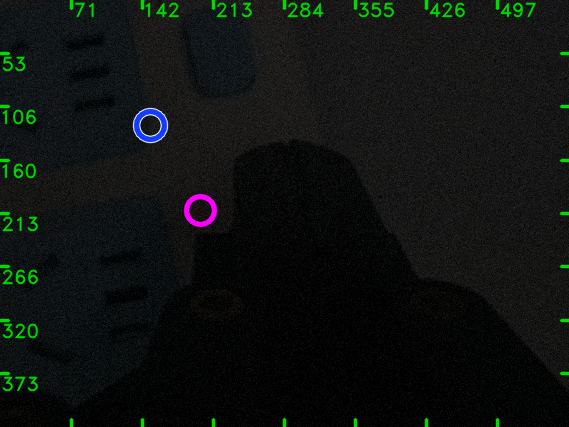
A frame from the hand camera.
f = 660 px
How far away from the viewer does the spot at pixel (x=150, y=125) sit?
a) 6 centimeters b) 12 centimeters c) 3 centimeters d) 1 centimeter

b

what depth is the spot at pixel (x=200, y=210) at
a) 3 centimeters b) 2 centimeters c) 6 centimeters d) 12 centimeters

d

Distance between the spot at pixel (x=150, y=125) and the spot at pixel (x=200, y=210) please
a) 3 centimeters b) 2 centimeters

b

